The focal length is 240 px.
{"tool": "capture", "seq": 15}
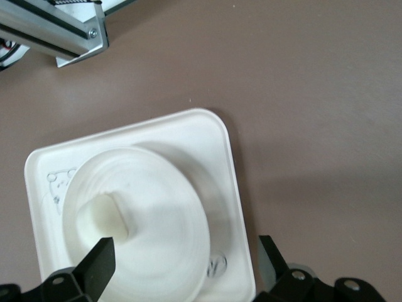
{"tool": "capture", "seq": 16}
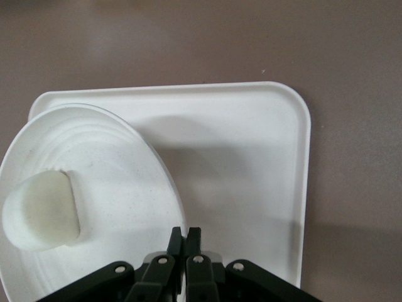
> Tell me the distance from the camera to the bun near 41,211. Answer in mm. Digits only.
176
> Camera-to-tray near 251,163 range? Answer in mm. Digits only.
203
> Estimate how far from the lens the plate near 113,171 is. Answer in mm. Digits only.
188
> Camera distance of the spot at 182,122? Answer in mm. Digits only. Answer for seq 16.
227
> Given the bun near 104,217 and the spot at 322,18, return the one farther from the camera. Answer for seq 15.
bun near 104,217
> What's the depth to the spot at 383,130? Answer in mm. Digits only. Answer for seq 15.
212
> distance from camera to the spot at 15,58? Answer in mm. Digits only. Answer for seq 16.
322
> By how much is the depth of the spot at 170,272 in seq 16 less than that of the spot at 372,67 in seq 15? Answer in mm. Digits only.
105
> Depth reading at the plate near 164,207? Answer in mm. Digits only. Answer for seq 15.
285
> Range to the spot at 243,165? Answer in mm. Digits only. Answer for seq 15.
255
